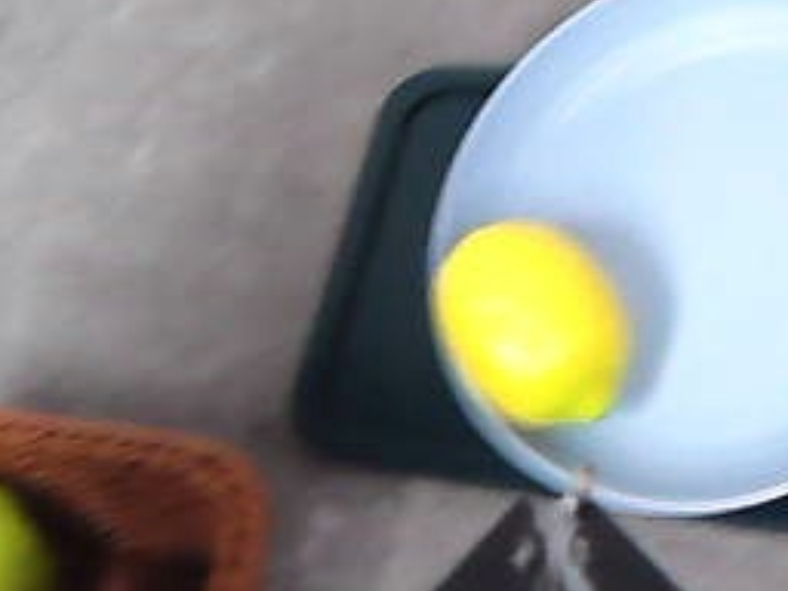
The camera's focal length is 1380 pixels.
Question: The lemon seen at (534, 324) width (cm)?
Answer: roughly 7.3 cm

